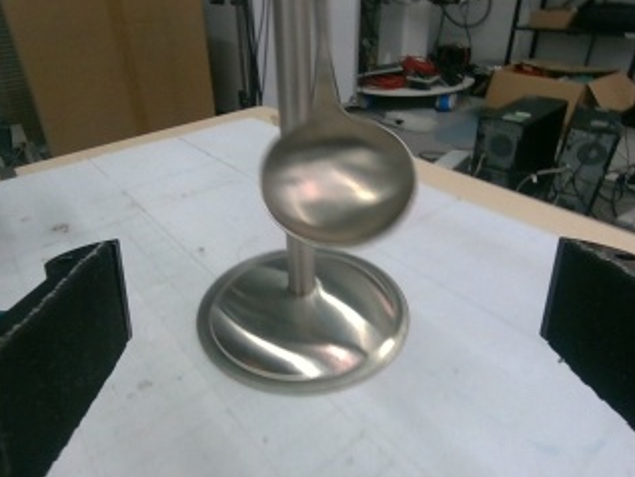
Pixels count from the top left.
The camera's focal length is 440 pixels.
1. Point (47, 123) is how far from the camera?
Looks like 176.1 centimetres.
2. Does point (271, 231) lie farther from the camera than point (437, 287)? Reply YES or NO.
YES.
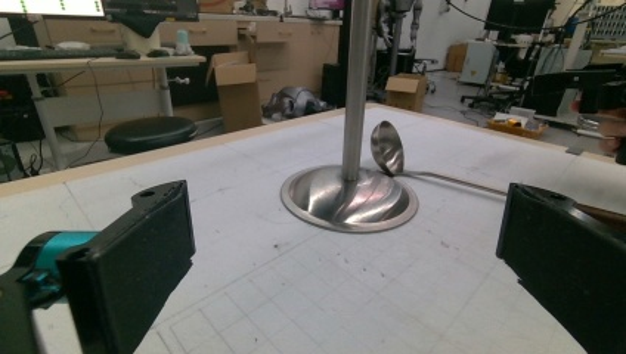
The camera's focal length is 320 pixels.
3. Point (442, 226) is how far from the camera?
Looks like 31.3 centimetres.
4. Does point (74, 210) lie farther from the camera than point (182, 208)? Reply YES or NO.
YES.
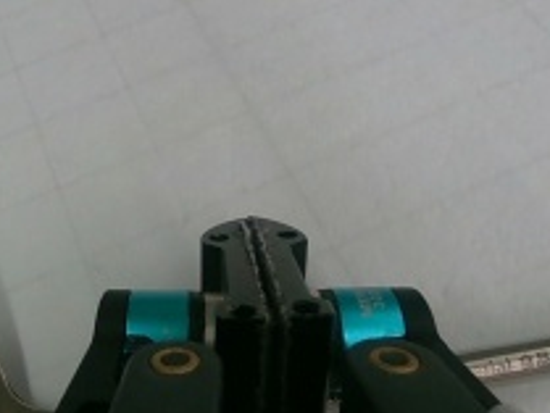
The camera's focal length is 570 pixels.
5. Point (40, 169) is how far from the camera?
Looks like 12.6 centimetres.
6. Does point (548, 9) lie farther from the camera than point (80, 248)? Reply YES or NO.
YES.
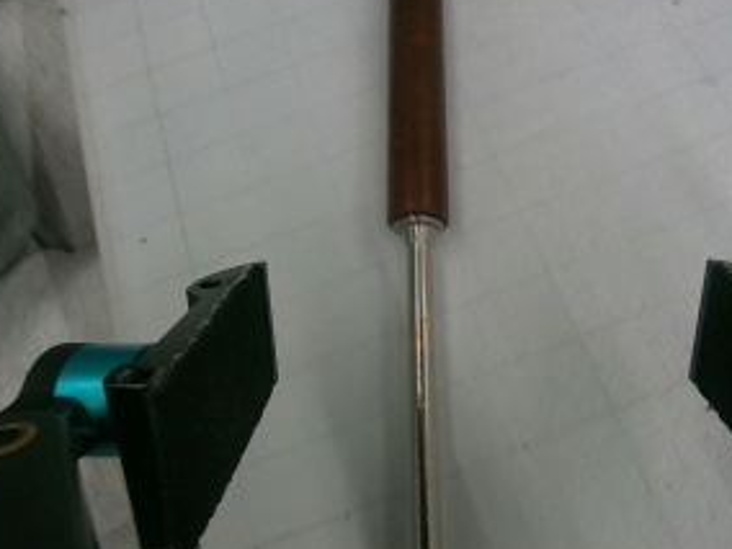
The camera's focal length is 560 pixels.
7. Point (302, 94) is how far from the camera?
Looks like 18.6 centimetres.
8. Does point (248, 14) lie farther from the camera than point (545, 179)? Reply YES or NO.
YES.
